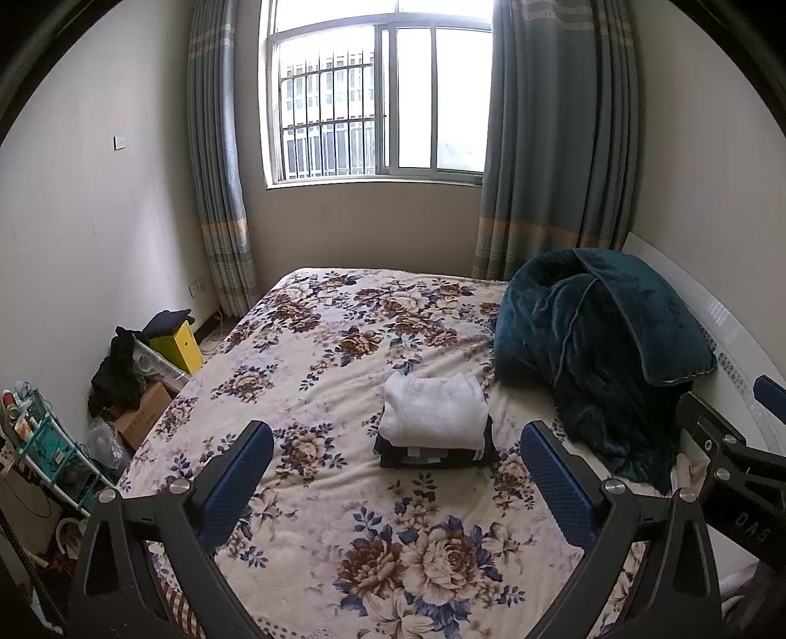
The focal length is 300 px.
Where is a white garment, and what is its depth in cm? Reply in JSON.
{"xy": [427, 411], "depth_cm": 66.8}
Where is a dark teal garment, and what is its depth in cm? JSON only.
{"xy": [590, 322], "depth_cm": 85.8}
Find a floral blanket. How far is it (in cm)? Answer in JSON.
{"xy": [342, 546], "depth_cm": 48.5}
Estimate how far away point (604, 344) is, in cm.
82.1
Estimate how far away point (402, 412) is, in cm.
66.5
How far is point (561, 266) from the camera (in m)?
1.086
